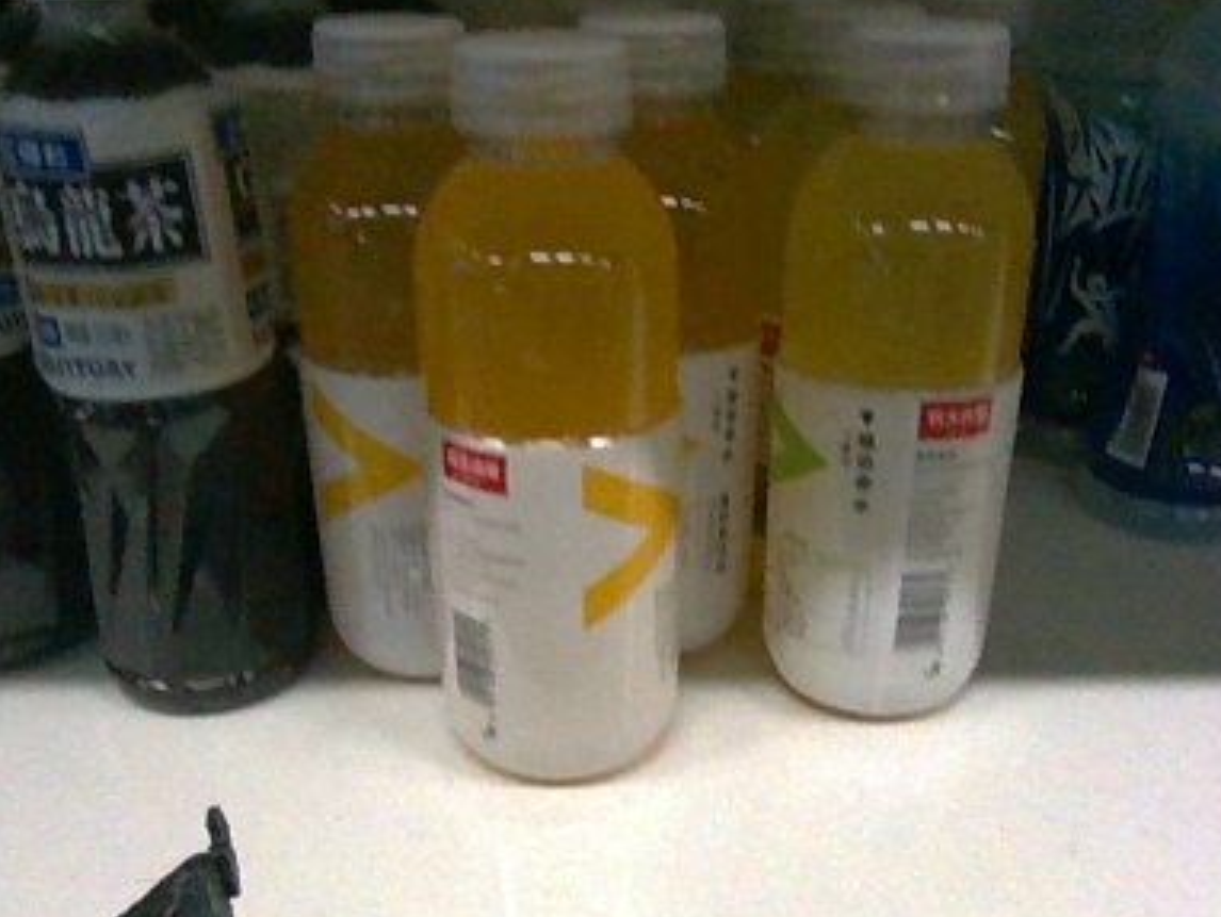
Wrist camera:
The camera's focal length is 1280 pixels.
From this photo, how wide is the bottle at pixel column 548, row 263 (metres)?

0.058m

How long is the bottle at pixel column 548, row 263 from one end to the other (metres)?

0.181m

